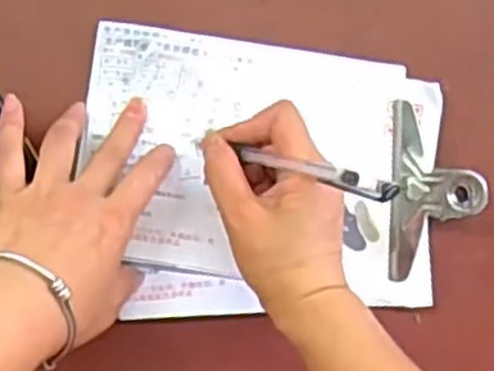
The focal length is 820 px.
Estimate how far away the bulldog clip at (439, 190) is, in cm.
54.3
